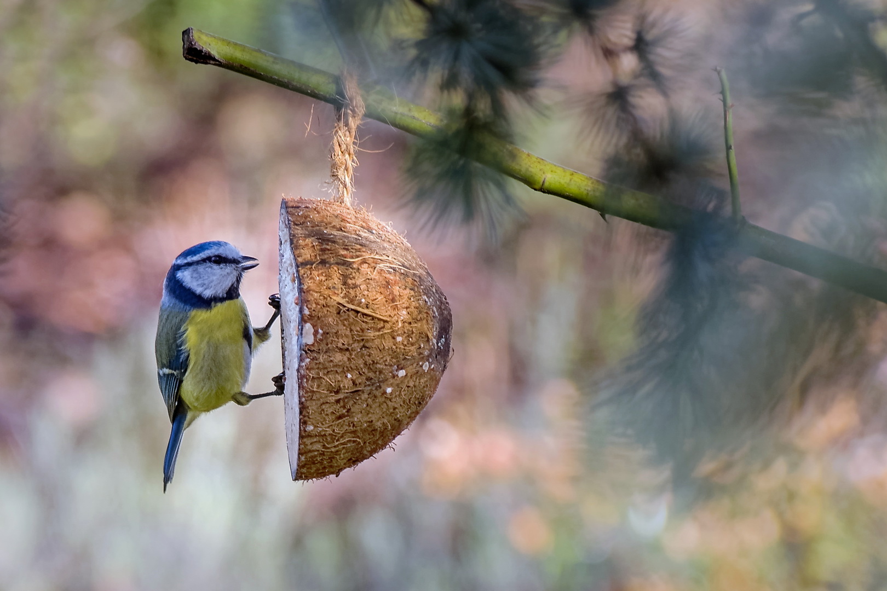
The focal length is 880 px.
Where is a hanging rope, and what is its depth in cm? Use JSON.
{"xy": [346, 140], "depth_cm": 34.8}
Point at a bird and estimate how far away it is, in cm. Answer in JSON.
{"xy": [206, 337], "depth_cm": 43.7}
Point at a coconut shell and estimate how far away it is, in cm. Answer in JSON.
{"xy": [354, 336], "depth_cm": 30.8}
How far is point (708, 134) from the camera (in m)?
0.329
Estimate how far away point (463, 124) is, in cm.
30.7
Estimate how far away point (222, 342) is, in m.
0.433
